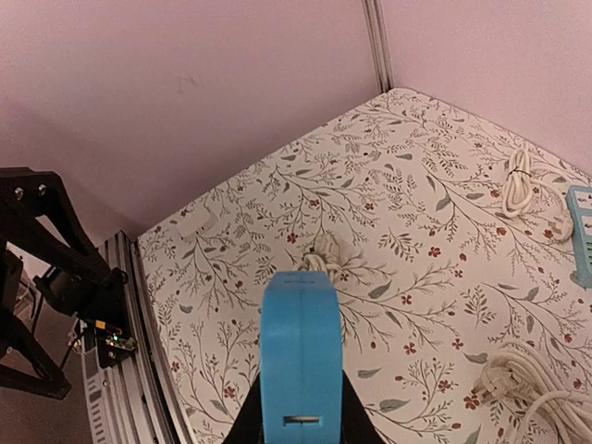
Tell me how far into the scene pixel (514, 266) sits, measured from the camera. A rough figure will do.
It's roughly 33 cm from the lens.

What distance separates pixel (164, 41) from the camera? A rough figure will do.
47 cm from the camera.

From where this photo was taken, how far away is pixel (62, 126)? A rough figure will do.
Roughly 45 cm.

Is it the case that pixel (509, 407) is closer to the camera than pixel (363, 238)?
Yes.

